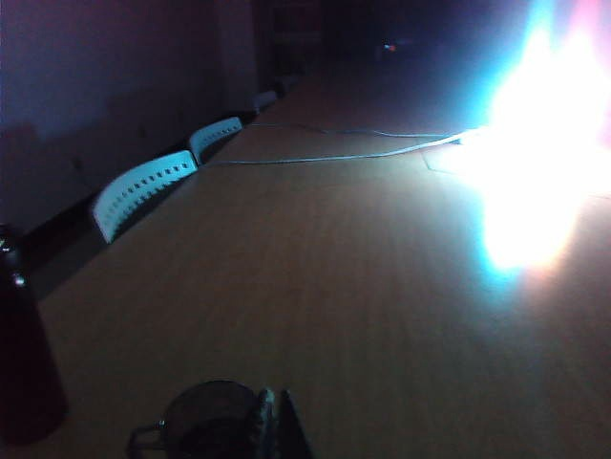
> Need to know if the surface at 384,151 is further from the camera than the surface at 37,35.
no
> How far is the surface at 37,35 away from the surface at 207,424? Write numbers in words.
three hundred five centimetres
> Which is nearer in depth, the surface at 219,83 or the surface at 207,424?
the surface at 207,424
> I'd like the distance from the camera to the surface at 207,70. Write numbers in words.
five hundred two centimetres
> Give me the range from the camera to the surface at 9,140. Write numbers in words.
two hundred fifty centimetres
> Is the surface at 205,207 less than 50 centimetres away from where the picture was taken?
no
> Report the point-to-point distance between the surface at 205,207 and the surface at 207,70. Write numbers in words.
four hundred forty-six centimetres
> What is the distance between the surface at 219,83 and the surface at 9,140, measured point to point? Write numbers in words.
three hundred twenty-three centimetres
